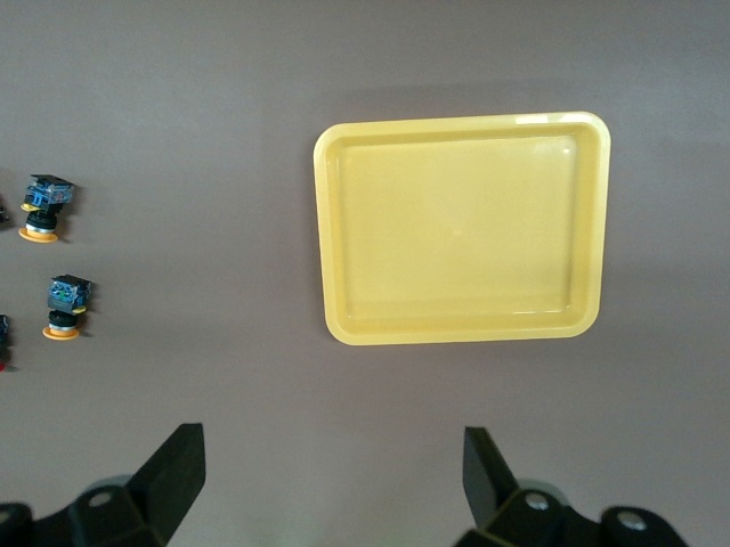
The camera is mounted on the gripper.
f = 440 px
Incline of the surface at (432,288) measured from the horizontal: 0 degrees
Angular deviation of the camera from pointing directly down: 13 degrees
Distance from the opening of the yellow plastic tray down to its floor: 0.028 m
